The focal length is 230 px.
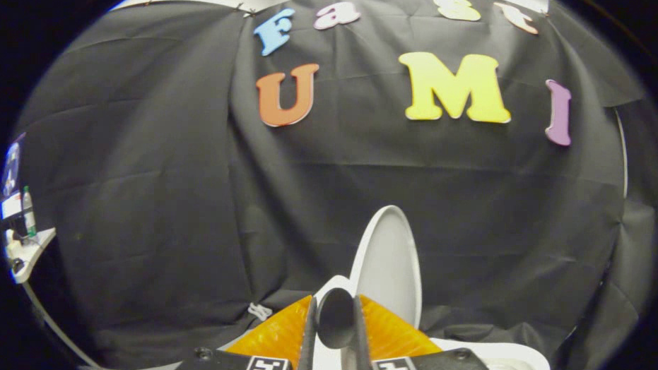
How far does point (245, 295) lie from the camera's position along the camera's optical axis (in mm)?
1162

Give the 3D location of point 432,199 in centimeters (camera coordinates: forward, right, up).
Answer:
(81.8, 39.8, -5.7)

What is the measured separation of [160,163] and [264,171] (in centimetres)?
50.1

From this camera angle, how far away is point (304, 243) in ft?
3.56

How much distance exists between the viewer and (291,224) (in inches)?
42.60

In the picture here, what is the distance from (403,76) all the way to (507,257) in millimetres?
969

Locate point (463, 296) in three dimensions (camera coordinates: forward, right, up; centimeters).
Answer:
(82.2, 64.4, -59.6)

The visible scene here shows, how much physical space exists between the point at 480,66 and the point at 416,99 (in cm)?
33.5

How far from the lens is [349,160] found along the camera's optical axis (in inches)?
36.14

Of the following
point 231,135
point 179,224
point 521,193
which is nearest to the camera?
point 521,193

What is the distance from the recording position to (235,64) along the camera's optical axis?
95.1 centimetres

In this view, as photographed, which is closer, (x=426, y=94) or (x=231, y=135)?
(x=426, y=94)

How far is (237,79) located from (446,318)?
1.76m

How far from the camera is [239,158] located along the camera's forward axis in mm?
1116

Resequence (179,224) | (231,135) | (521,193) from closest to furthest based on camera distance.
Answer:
(521,193) → (179,224) → (231,135)

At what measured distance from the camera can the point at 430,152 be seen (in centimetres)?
78.5

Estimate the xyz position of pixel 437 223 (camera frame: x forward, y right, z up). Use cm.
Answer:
(82.7, 43.2, -16.9)

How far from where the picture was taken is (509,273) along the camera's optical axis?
707 mm

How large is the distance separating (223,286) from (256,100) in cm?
114.2

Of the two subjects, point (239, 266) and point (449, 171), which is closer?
point (449, 171)

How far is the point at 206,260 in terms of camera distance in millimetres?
984

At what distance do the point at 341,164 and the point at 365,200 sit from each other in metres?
0.20
